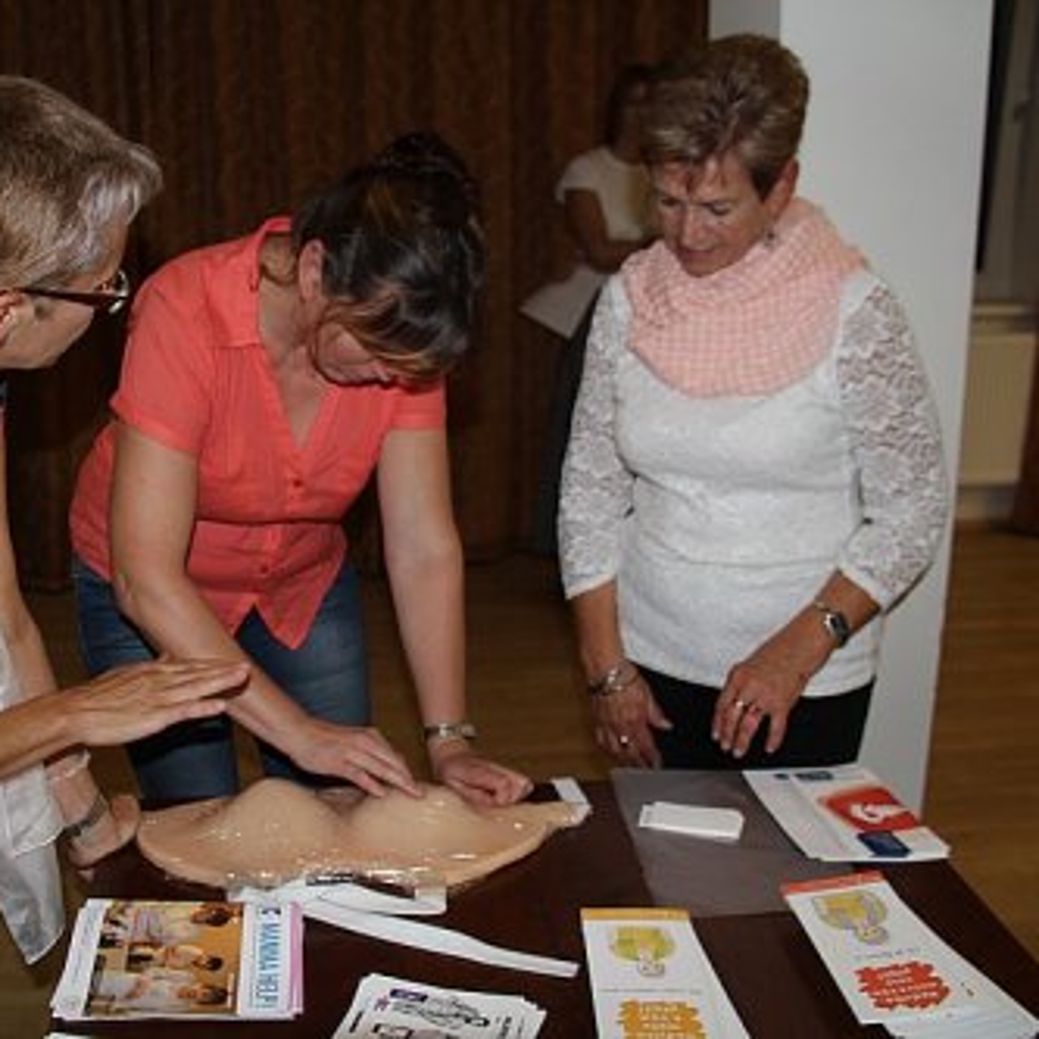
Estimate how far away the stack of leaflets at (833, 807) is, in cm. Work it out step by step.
Endpoints: (742, 773), (948, 856)
Actual size ~ 23.0 cm
Size in pixels = sqrt((948 - 742)**2 + (856 - 773)**2) = 222 px
Focal length ~ 1380 px
Depth = focal length * actual size / size in pixels = 1380 * 23.0 / 222 = 143.0 cm
